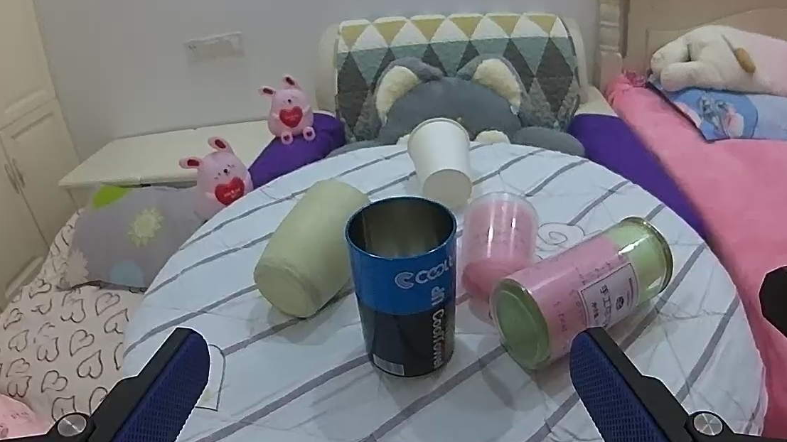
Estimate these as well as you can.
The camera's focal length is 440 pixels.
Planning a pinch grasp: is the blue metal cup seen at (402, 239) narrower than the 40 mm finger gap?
no
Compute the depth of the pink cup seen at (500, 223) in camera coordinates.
roughly 324 mm
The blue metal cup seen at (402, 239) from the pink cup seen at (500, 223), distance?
roughly 87 mm
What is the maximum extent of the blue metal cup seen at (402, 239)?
roughly 118 mm
